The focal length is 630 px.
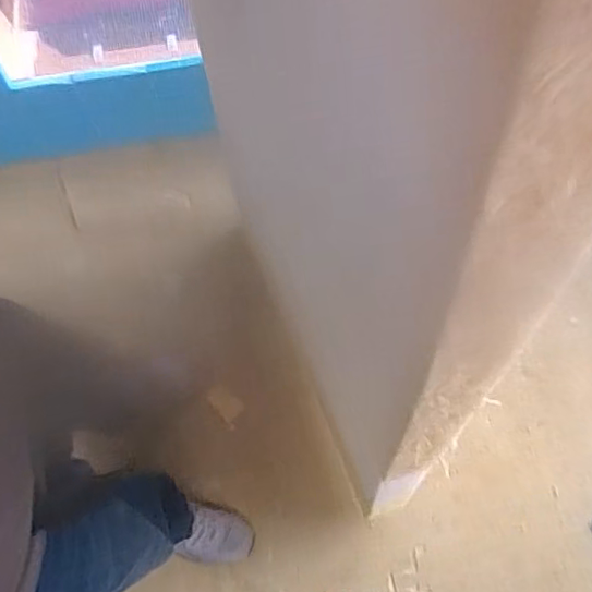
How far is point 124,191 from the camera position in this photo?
1662 millimetres

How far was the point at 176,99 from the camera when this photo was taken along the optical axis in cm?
146.3

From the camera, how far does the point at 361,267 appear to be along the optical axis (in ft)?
5.33

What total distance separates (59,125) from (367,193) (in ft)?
2.54

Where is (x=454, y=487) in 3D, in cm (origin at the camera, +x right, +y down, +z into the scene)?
(34.5, 41.7, 135.2)

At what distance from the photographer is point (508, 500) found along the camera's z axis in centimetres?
131.2

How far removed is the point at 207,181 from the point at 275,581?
38.54 inches

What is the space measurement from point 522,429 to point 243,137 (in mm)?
968

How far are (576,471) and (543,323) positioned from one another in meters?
0.32

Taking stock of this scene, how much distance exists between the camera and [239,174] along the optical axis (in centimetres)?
163.3

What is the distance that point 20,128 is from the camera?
1.53 meters

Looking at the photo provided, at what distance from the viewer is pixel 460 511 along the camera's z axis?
1.33 m

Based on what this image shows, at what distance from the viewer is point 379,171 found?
153.9 centimetres

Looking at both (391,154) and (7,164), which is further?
(7,164)

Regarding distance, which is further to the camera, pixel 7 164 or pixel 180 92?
pixel 7 164

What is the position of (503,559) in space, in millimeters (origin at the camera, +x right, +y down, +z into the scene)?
(428, 543, 1278)

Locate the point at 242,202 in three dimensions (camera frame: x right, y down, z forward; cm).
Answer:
(-13.9, -24.8, 165.3)

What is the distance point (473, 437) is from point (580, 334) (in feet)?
1.06

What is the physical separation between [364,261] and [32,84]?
2.886ft

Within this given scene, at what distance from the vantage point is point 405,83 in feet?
4.54
